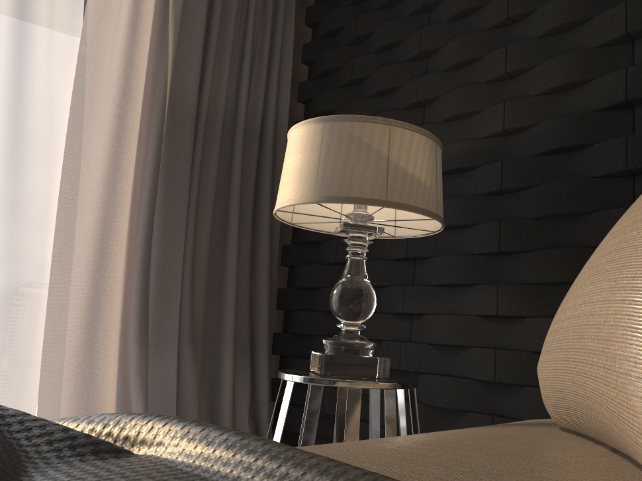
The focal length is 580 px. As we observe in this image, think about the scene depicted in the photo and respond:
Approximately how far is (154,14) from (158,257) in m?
1.01

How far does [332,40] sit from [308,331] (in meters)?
1.36

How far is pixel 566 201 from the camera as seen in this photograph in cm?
161

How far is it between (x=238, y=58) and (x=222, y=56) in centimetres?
13

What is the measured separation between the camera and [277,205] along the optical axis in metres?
1.52

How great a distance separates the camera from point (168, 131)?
2449 mm

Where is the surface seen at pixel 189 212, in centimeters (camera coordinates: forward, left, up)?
(245, 53, 12)

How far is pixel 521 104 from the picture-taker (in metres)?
1.80

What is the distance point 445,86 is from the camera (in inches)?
82.6

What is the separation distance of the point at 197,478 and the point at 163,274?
6.99 ft

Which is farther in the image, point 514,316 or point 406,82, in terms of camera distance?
point 406,82

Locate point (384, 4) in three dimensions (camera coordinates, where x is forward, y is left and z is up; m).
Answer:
(2.44, -0.27, 1.00)

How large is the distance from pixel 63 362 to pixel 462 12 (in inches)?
73.9

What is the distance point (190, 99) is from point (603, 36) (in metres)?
1.61

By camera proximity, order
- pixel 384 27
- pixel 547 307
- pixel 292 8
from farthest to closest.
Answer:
pixel 292 8
pixel 384 27
pixel 547 307

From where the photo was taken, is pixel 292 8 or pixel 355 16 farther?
pixel 292 8

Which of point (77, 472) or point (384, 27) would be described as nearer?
point (77, 472)

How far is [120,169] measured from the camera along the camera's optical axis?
2250 mm

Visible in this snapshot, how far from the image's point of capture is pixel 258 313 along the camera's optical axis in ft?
8.58

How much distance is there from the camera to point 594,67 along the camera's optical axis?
1626 mm

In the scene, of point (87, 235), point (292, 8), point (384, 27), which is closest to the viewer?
point (87, 235)

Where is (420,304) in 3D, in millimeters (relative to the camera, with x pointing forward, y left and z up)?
(2003, -346, -221)

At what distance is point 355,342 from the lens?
1472 millimetres
